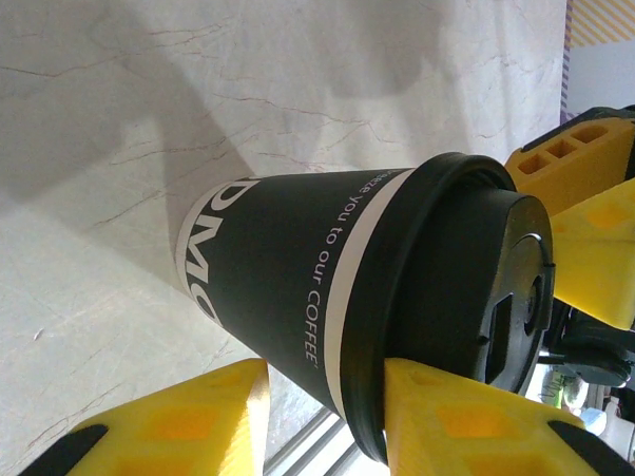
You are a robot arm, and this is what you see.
small lidded paper takeout cup (x, y): (x=283, y=274)
sideways alignment to the round black plastic lid at (x=484, y=287): right by 3 cm
